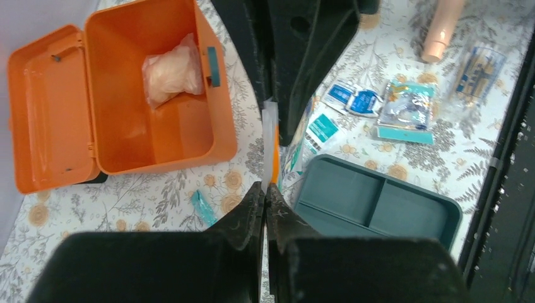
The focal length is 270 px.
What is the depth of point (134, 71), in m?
0.44
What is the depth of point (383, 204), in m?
0.40
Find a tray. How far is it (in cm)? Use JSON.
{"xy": [355, 202], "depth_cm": 40.5}
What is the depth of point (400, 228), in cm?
39.3
